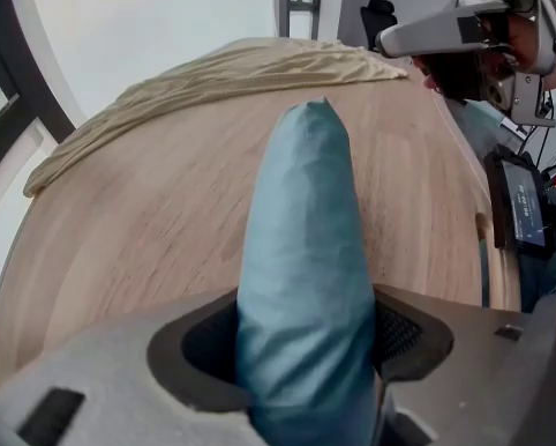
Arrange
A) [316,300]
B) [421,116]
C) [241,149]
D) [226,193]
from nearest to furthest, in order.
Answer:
[316,300] < [226,193] < [241,149] < [421,116]

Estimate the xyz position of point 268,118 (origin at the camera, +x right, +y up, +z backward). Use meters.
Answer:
(-0.015, 0.130, -0.196)

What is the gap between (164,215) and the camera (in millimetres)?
143

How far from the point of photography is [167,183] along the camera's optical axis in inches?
6.27

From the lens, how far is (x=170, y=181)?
15.9cm

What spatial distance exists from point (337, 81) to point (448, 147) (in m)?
0.219

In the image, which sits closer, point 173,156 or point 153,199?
point 153,199

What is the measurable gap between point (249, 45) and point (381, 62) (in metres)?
0.408

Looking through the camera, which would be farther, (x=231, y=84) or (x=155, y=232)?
(x=231, y=84)

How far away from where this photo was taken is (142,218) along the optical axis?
145mm

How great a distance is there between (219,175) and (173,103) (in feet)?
0.623

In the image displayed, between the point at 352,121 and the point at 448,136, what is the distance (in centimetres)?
16.0

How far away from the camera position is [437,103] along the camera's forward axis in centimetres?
21.3

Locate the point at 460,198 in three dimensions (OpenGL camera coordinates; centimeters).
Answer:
(19.2, 2.1, -12.5)

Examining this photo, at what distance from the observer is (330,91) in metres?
0.227

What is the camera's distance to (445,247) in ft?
0.355

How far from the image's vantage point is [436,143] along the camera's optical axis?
0.534 ft

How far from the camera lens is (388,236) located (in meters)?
0.120

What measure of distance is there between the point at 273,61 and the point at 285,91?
14.5cm

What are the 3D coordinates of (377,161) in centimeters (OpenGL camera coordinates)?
(10.3, 6.3, -15.5)

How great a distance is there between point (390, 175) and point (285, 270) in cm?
14.0

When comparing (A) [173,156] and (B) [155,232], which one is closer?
(B) [155,232]

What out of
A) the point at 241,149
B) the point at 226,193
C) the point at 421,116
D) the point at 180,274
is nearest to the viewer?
the point at 180,274
